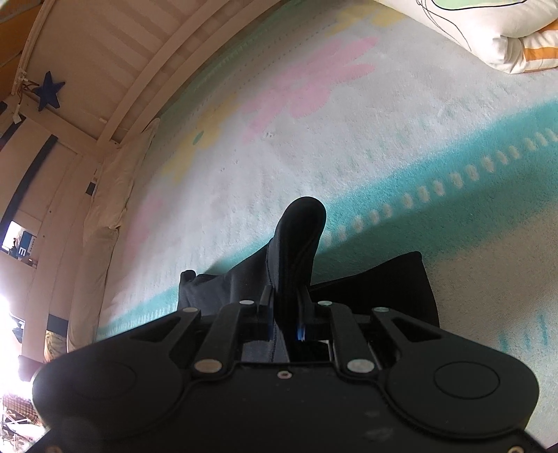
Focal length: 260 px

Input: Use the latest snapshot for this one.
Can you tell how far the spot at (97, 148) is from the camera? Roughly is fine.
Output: Roughly 121 centimeters.
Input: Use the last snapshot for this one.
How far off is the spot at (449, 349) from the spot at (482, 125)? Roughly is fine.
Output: It comes to 26 centimeters.
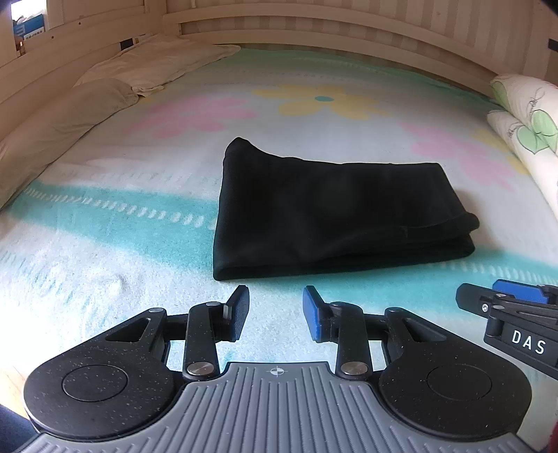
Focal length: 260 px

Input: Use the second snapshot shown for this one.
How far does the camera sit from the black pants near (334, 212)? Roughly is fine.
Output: Its depth is about 29 centimeters.
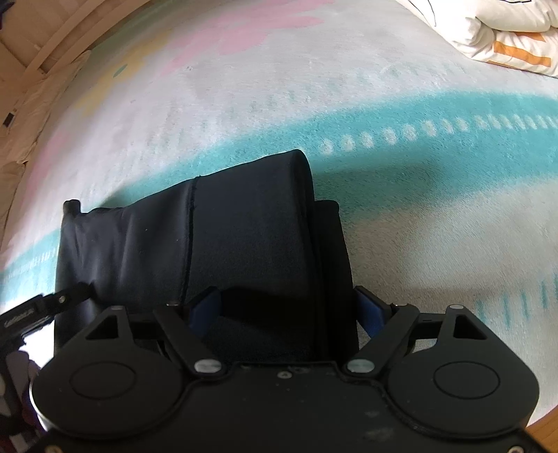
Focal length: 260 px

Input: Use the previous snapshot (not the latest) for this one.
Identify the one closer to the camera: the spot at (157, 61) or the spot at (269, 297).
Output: The spot at (269, 297), by the look of it.
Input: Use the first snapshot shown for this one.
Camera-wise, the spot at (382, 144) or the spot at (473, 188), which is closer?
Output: Pretty sure it's the spot at (473, 188).
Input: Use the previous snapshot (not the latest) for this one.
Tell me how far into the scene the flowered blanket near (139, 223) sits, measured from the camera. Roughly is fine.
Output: Its depth is about 31 centimeters.
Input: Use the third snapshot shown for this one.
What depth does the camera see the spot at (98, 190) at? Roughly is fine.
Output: About 29 centimeters.
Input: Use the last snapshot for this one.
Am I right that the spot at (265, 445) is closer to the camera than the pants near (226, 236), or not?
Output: Yes
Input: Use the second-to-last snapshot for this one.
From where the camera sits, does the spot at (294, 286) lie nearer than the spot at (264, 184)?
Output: Yes
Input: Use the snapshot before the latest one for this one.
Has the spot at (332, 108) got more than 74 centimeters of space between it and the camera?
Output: No
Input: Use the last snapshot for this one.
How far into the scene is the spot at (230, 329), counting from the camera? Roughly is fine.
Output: Approximately 12 centimeters.
